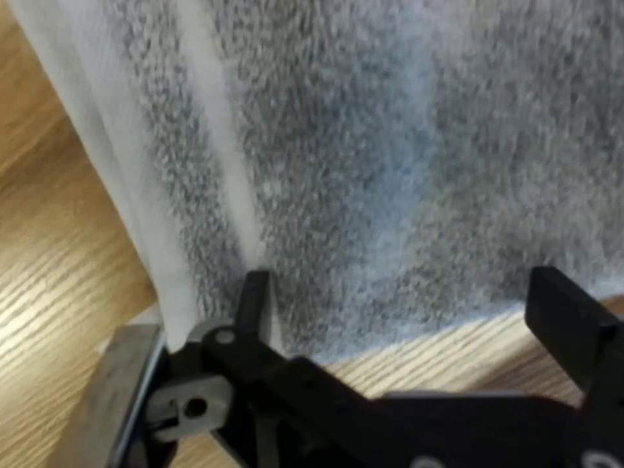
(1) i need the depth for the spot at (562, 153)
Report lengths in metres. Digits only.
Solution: 0.156
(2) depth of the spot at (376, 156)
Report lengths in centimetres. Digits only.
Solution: 15.5
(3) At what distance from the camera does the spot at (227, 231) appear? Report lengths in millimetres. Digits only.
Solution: 162
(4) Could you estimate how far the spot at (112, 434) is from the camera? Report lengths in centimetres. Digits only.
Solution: 8.3
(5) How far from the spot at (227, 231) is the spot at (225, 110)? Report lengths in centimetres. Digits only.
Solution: 4.0
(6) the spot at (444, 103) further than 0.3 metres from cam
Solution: No
